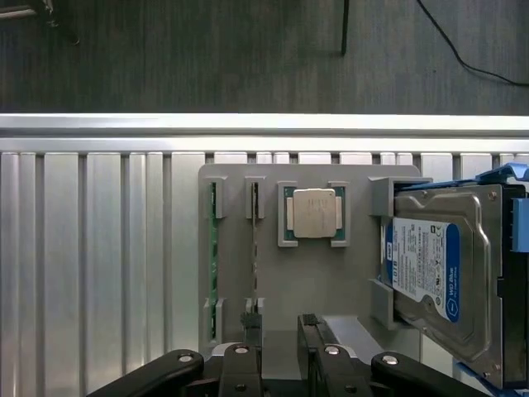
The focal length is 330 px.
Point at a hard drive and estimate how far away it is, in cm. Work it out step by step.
Location: (456, 276)
Opposite edges: (454, 187), (454, 356)
Span in the image = 356 - 187 = 169 px
True span ~ 10.0 cm
Distance from the camera = focal length * true span / span in the image = 330 * 10.0 / 169 = 19.5 cm
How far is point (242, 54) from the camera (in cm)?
114.6
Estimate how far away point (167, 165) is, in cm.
30.8
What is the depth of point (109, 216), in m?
0.303
